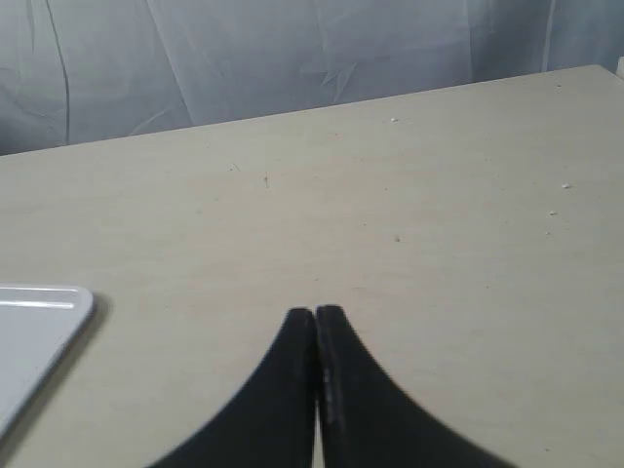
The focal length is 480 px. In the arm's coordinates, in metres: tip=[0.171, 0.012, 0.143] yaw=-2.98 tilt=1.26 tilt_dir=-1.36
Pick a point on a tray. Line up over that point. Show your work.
Tray: at (39, 327)
Going straight down, the gripper lands: below the picture
Offset right in the picture ≈ -0.246 m
Offset up in the picture ≈ 0.179 m
Picture right, in the arm's axes = (cos(yaw), sin(yaw)) = (cos(-2.98), sin(-2.98)) = (-0.987, -0.161)
Picture up, in the arm's axes = (-sin(yaw), cos(yaw)) = (0.161, -0.987)
Move = offset right × picture right + offset up × picture up = -0.246 × (-0.987, -0.161) + 0.179 × (0.161, -0.987) = (0.272, -0.137) m
New position = tip + move = (0.171, 0.012) + (0.272, -0.137) = (0.443, -0.125) m
Length of the move = √(0.272² + (-0.137)²) = 0.305 m
Lined up to begin with (within 0.02 m)? 0.305 ≥ 0.02, so no
